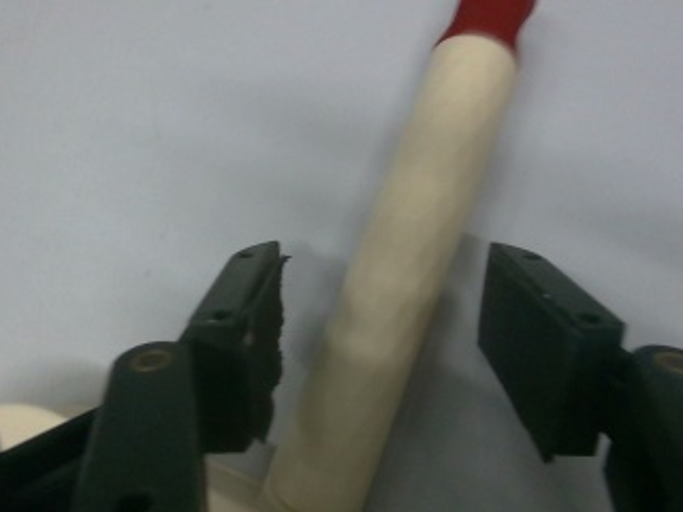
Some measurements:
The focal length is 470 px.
The camera is separated from point <48, 24> by 15.6 centimetres.
How much farther point <276, 54> is than point <634, 378> from the camera: 8.2 centimetres.
Depth comparison of point <457, 257> and point <351, 429>: the farther is point <457, 257>.
A straight line from point <351, 429> to point <634, 378> would be 4.7 centimetres long.
The distance separating point <457, 257> and point <48, 24> is roughly 15.6 centimetres.
Point <240, 242> appears at a camera distance of 12.4 centimetres.
